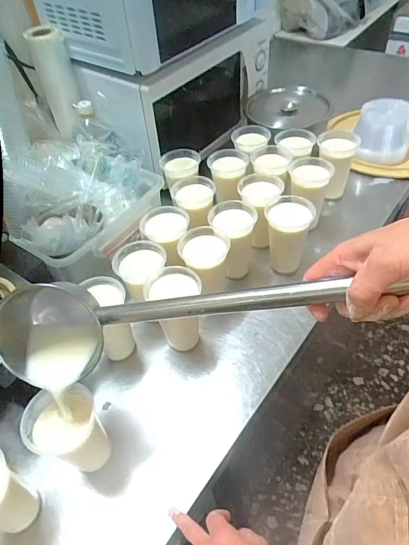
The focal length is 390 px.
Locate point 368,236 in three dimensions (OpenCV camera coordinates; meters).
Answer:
(0.133, -0.029, 0.317)

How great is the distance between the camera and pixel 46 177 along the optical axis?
769 millimetres

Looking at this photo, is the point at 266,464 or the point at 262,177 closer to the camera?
the point at 262,177

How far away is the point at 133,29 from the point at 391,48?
1421 mm

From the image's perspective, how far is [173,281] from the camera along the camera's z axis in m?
0.62

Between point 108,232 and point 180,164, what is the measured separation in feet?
0.78

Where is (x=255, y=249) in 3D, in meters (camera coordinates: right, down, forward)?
(0.108, -0.048, 0.826)

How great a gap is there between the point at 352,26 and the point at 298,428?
169.0 centimetres

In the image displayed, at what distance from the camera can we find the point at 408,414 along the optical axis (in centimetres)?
27.5

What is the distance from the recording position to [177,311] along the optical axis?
400 mm

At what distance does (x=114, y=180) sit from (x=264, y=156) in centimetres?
32.3

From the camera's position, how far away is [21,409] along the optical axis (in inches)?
24.94

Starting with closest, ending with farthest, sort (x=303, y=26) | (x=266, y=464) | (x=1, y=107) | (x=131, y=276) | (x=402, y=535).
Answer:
(x=402, y=535) → (x=131, y=276) → (x=1, y=107) → (x=266, y=464) → (x=303, y=26)

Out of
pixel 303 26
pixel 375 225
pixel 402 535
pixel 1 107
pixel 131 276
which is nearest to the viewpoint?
pixel 402 535

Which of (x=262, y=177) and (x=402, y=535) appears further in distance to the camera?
(x=262, y=177)

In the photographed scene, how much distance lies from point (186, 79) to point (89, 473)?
786 mm

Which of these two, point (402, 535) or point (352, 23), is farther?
point (352, 23)

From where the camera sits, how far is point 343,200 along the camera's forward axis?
92.4cm

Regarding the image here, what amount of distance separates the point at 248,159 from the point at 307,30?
1224 mm

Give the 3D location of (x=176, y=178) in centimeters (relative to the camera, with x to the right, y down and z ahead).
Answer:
(-6.0, -20.1, 83.8)

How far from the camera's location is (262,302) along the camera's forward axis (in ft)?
1.18

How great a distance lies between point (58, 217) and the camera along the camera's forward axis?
80.4 cm

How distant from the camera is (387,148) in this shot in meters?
0.96
